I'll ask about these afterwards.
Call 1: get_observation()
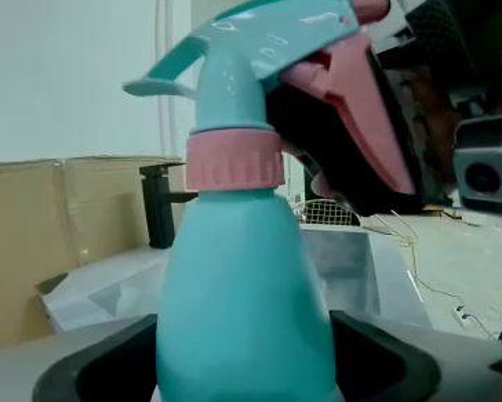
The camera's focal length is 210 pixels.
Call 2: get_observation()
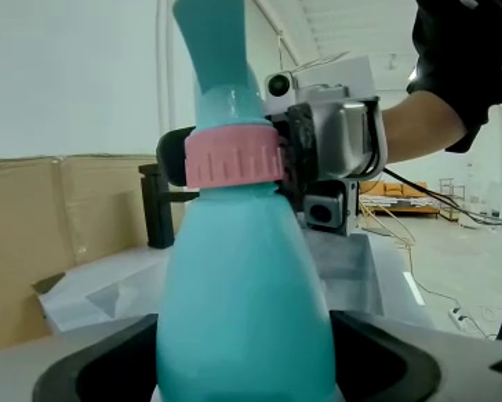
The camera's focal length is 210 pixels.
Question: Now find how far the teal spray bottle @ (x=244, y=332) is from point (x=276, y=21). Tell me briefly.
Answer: 2751 mm

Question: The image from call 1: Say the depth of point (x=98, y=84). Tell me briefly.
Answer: Roughly 376 mm from the viewpoint.

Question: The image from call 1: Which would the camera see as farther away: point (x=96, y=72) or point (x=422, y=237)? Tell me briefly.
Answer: Point (x=422, y=237) is the farther one.

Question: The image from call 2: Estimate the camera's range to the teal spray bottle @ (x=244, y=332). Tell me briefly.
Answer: I'd estimate 60 mm.

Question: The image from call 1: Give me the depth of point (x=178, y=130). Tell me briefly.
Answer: Depth: 582 mm.

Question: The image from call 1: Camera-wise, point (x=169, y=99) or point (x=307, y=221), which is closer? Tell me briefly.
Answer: Point (x=169, y=99) sits closer.

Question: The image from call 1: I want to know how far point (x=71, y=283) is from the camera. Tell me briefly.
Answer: 251 mm or so.

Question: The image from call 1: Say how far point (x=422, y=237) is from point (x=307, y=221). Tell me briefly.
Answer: Around 1841 mm.

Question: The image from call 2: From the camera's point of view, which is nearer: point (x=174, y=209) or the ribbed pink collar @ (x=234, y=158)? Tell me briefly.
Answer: The ribbed pink collar @ (x=234, y=158) is closer.

